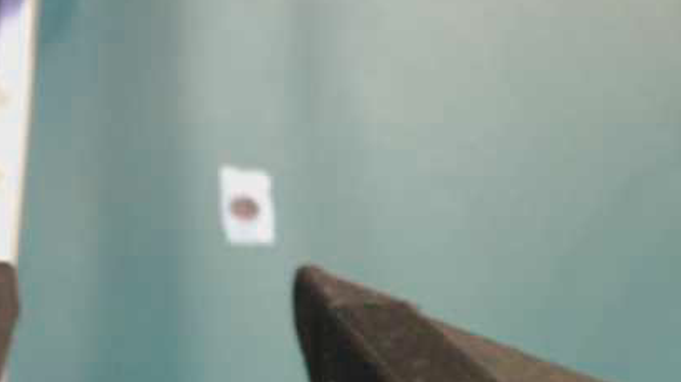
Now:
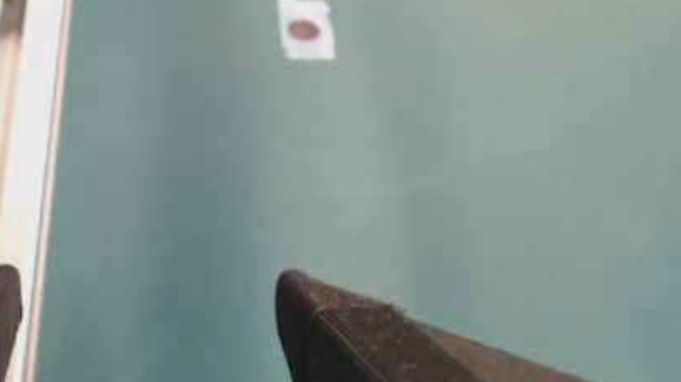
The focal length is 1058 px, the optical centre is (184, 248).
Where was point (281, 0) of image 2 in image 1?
[225, 172]
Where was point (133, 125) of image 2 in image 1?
[80, 323]
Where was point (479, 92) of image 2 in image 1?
[408, 277]
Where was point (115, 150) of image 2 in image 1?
[63, 352]
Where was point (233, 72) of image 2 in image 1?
[176, 259]
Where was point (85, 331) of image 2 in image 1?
out of view
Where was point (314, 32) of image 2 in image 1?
[255, 211]
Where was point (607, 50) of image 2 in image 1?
[532, 225]
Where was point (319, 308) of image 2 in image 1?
on the gripper
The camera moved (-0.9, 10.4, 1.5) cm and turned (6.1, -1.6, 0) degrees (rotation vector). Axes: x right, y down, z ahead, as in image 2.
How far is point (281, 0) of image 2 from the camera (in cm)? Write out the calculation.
Match in image 1: (225, 172)
Lens distortion: small
With the camera's turn undone = (225, 172) rotated by (-6.1, 1.6, 0) degrees = (255, 285)
Parallax in y = 285 - 0 = 285 px
Pixels from centre = 285 - 248 = 37 px
Depth = (focal length × move down - pixels from centre × move ahead) / parallax = (1058 × 10.4 - 37 × 1.5) / 285 = (11003.2 - 55.5) / 285 = 10947.7 / 285 = 38.4 cm
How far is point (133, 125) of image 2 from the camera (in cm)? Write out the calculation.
Match in image 1: (80, 323)
Lens distortion: small
With the camera's turn undone = (80, 323) rotated by (-6.1, 1.6, 0) degrees = (109, 437)
Parallax in y = 437 - 125 = 312 px
Pixels from centre = 437 - 248 = 189 px
Depth = (focal length × move down - pixels from centre × move ahead) / parallax = (1058 × 10.4 - 189 × 1.5) / 312 = (11003.2 - 283.5) / 312 = 10719.7 / 312 = 34.4 cm
